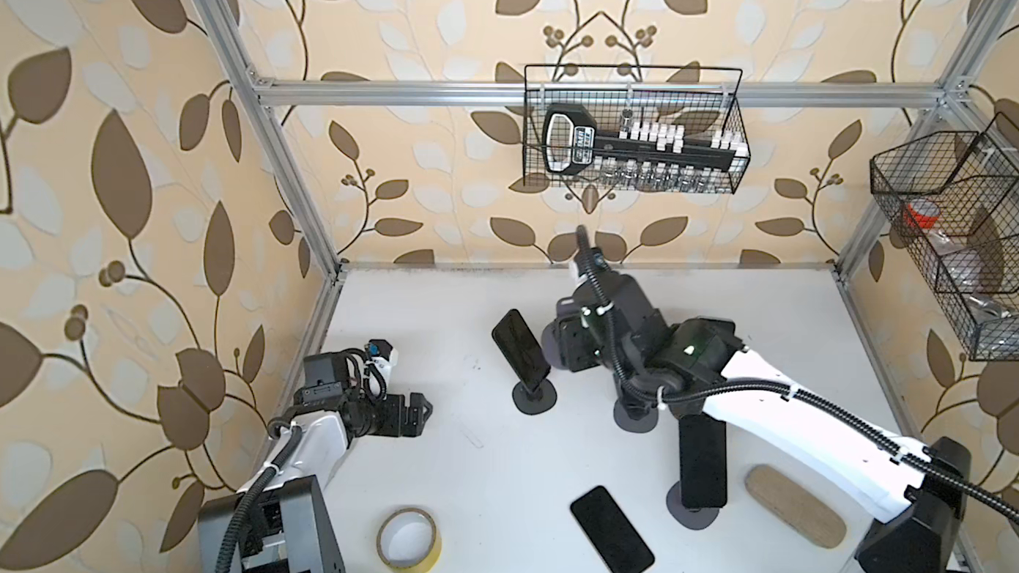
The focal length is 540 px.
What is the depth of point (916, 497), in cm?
42.6
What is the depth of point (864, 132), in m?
1.005
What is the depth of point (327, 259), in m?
1.226
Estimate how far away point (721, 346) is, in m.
0.527
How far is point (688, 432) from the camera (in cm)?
82.0
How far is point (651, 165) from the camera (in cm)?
88.3
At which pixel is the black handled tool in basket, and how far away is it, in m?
(573, 143), 0.858 m
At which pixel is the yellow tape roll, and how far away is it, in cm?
(412, 571), 82.6 cm
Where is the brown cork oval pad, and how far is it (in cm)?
(776, 497), 85.4 cm
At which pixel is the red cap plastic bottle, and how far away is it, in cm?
(923, 213), 89.1 cm
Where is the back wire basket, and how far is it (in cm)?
(657, 129), 82.5 cm
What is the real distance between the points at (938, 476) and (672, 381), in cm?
21.8
